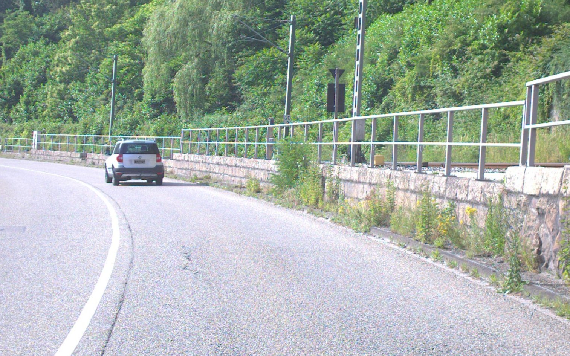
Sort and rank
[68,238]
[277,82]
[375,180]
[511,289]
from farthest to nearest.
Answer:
[277,82]
[375,180]
[68,238]
[511,289]

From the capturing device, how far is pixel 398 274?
15.1 meters

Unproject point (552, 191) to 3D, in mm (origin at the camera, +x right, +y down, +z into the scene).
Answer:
(2986, 148, 14453)

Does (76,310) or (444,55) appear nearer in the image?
(76,310)

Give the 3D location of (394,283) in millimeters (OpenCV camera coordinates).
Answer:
(1198, 1140, 14124)

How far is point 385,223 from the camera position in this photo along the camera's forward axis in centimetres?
2184

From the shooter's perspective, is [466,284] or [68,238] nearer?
[466,284]

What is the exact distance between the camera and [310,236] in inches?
819

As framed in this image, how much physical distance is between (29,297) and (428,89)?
144 ft

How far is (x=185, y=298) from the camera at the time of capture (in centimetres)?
1289

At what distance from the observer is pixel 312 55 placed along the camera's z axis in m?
78.0

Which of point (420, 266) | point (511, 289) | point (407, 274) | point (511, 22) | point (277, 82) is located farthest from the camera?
point (277, 82)

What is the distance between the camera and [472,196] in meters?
18.2

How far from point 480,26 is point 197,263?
37.4m

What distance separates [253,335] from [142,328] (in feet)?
3.45

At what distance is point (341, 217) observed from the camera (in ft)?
81.6

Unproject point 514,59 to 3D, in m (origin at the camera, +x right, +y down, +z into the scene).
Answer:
(8.81, -4.52, 49.63)

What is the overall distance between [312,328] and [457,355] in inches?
64.2

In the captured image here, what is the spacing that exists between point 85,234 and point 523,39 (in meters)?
31.8

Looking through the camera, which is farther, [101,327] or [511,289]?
[511,289]

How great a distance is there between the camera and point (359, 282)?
14323mm

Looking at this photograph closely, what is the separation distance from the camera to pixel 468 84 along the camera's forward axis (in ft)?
164

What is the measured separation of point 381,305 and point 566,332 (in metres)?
2.26
